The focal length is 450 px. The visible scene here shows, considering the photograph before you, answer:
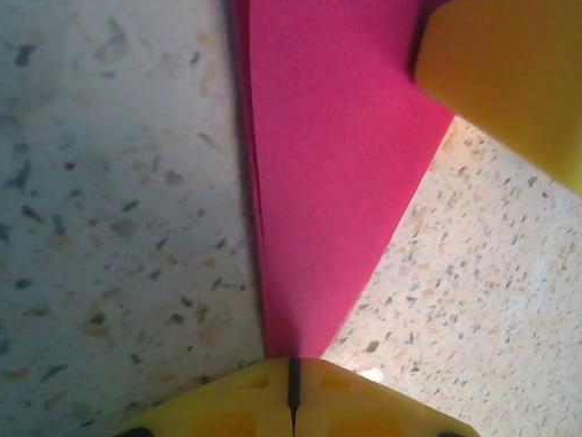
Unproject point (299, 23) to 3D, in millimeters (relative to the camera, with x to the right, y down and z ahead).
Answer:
(1, -30, 70)

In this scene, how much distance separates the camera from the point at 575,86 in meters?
0.062

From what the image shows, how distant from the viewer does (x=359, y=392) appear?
74 millimetres

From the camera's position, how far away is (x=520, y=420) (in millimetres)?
197

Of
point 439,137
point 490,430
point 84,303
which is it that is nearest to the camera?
point 84,303

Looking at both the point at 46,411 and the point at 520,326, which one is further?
the point at 520,326

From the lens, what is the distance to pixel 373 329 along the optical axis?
10.8cm

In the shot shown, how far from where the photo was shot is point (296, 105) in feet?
0.242

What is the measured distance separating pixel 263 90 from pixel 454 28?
0.119 ft

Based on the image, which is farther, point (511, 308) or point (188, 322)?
point (511, 308)

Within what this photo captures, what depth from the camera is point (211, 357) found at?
8.1cm

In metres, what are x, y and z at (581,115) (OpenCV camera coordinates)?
(0.040, -0.014, 0.062)

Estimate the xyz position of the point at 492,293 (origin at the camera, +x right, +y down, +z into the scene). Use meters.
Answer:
(0.064, 0.024, 0.141)

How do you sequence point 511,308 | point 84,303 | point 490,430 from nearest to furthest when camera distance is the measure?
point 84,303, point 511,308, point 490,430

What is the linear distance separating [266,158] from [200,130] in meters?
0.012

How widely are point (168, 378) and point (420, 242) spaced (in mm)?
65

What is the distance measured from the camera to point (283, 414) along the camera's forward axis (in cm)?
6.7

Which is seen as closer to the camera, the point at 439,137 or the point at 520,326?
the point at 439,137

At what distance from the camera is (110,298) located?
0.066m

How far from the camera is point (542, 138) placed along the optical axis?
2.61 inches

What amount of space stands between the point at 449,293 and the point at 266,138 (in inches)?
3.10

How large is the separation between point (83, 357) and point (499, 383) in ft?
0.510

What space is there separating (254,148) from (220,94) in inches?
0.40
